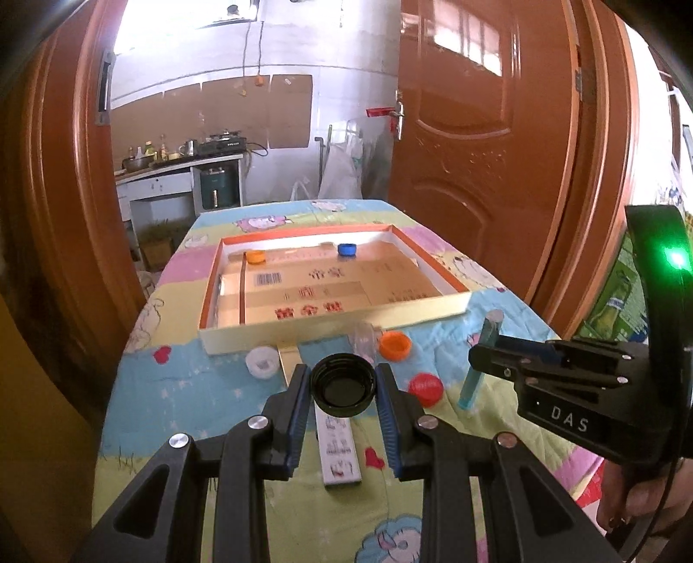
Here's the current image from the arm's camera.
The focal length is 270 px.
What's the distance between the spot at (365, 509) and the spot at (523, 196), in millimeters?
roughly 714mm
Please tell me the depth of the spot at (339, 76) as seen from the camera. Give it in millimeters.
roughly 1595mm
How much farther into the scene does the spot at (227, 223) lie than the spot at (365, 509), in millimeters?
roughly 412mm
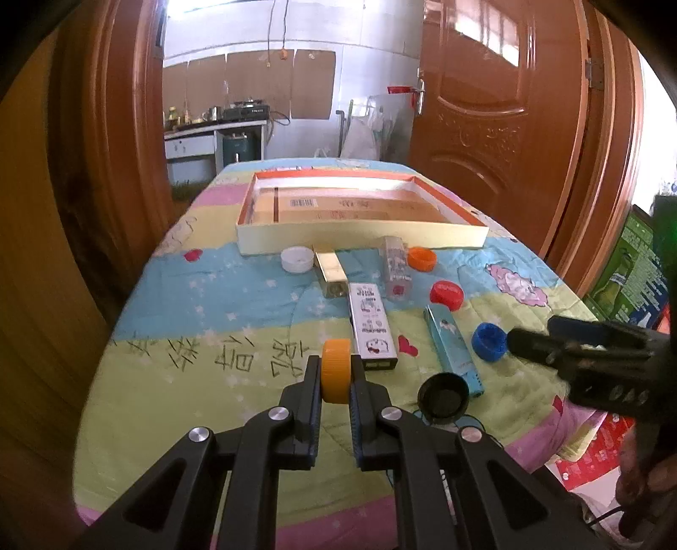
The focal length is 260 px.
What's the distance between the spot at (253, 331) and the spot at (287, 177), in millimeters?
roughly 329mm
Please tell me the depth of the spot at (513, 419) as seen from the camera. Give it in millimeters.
roughly 125mm
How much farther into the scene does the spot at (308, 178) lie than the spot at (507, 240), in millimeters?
roughly 67mm
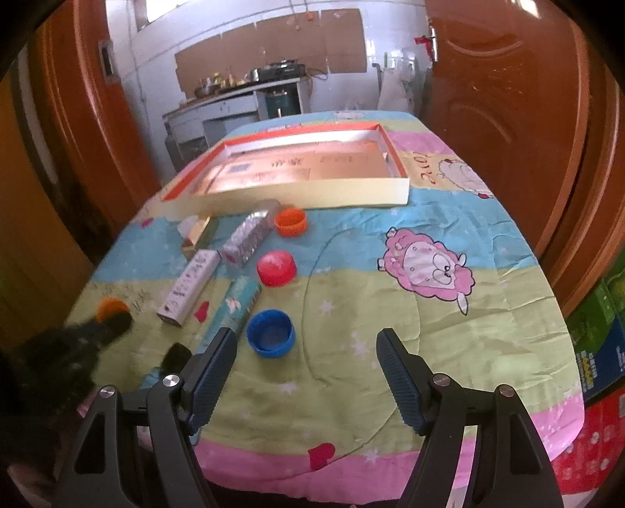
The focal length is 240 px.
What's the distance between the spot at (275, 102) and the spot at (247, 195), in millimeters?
roughly 1730mm
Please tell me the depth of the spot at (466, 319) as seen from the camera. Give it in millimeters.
roughly 138mm
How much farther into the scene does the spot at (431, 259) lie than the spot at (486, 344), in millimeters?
roughly 57mm
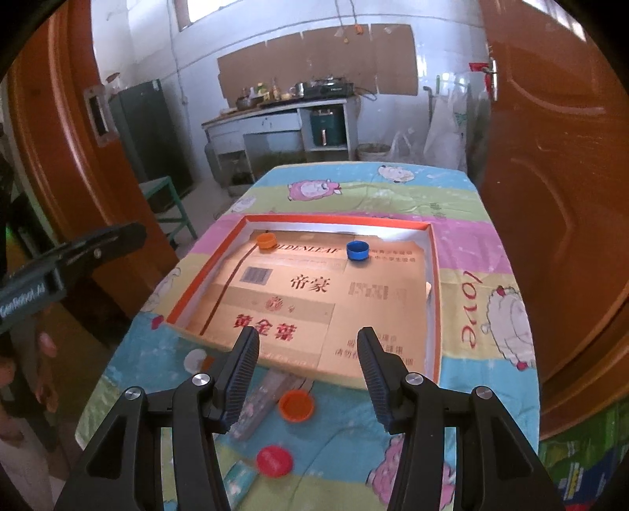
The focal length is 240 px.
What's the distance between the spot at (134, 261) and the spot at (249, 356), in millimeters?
roughly 331mm
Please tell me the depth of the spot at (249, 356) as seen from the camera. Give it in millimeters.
roughly 97mm
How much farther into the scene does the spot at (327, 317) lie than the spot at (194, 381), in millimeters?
roughly 189mm
